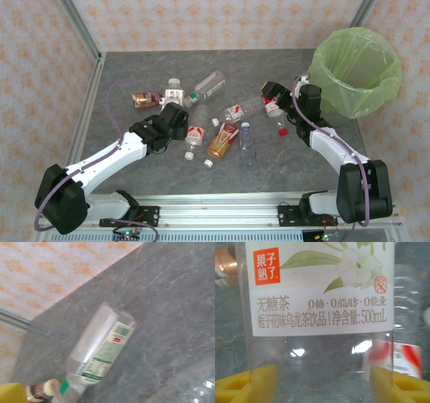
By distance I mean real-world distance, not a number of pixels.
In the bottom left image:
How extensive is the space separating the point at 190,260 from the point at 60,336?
39.8cm

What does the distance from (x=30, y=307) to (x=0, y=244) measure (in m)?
0.287

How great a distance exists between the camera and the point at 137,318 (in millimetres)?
400

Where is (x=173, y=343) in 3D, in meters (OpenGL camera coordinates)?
(0.093, -0.029, -0.317)

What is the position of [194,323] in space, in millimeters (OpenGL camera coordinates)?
(119, -1, -300)

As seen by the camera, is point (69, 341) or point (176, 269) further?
point (69, 341)

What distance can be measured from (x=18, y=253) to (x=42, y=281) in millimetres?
113

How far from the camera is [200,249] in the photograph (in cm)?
34.6

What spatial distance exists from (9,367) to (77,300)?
413 mm

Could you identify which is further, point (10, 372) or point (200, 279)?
point (10, 372)

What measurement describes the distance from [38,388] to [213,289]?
40.0 centimetres

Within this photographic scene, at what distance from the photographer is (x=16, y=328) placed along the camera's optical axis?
91.9 cm

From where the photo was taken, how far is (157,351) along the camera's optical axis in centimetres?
33.4

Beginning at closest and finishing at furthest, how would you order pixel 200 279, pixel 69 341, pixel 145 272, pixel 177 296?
pixel 200 279 < pixel 177 296 < pixel 145 272 < pixel 69 341

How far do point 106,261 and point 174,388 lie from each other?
0.421 meters

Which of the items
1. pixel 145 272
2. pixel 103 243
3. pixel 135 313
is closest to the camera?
pixel 135 313

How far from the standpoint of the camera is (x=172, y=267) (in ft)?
1.249

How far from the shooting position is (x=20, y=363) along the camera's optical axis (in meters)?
0.770

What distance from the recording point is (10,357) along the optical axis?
87.5cm

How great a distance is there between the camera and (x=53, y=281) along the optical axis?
0.681m

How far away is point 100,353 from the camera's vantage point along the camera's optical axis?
14.33 inches

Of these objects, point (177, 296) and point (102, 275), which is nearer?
point (177, 296)

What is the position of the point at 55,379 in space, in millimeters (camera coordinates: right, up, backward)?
(-109, -120, -506)
